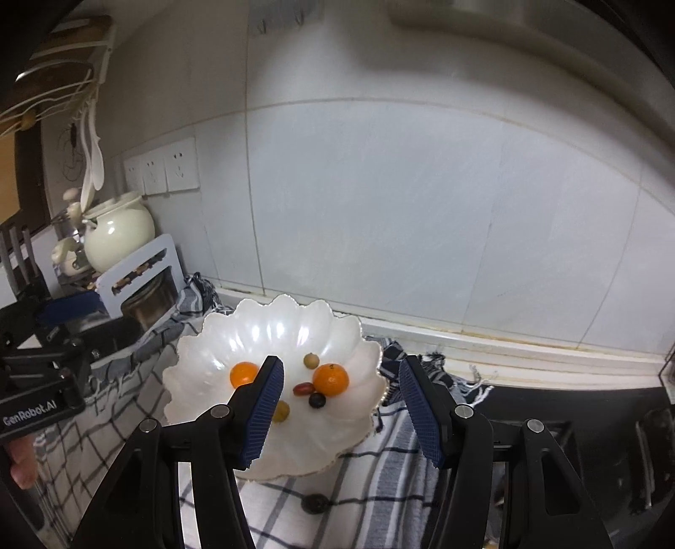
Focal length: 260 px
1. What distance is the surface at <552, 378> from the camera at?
32.9 cm
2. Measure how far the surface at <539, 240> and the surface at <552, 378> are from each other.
25.8 cm
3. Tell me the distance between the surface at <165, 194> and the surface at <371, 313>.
44.6 cm
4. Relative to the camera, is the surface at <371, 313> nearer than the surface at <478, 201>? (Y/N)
N
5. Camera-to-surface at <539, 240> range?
26.5 cm
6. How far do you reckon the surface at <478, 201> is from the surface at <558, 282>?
17.9 cm
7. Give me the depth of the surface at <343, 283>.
39.2 cm
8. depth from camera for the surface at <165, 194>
39.3 cm
